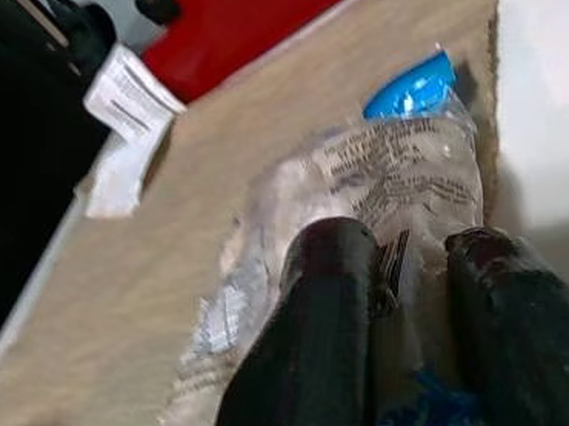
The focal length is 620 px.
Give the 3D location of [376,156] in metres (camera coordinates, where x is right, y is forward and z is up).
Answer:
(0.021, 0.140, 0.013)

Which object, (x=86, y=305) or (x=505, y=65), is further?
(x=86, y=305)

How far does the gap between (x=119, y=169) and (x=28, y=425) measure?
151 mm

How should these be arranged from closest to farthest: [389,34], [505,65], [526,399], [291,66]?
[526,399]
[505,65]
[389,34]
[291,66]

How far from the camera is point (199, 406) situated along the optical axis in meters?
0.144

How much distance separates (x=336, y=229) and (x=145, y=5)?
0.282 meters

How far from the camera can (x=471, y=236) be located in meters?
0.093

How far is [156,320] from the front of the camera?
0.772ft

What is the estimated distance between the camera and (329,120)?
21.9cm

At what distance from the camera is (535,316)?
0.215ft

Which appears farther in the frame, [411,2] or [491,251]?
[411,2]

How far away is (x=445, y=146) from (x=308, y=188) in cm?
3.3

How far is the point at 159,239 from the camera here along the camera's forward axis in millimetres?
278

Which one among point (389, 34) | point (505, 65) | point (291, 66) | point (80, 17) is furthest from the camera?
point (80, 17)

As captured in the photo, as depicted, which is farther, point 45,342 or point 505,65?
point 45,342

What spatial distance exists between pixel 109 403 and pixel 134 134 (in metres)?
0.195

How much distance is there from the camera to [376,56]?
0.219 metres

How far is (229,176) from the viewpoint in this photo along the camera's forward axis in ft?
0.844

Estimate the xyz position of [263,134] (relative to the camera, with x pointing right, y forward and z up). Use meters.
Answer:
(-0.008, 0.255, 0.032)

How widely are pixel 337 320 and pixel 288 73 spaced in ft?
0.711

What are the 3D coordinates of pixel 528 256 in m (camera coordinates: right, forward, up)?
(0.034, 0.083, -0.006)

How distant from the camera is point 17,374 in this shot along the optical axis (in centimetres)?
32.9

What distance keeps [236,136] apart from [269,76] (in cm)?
3.3
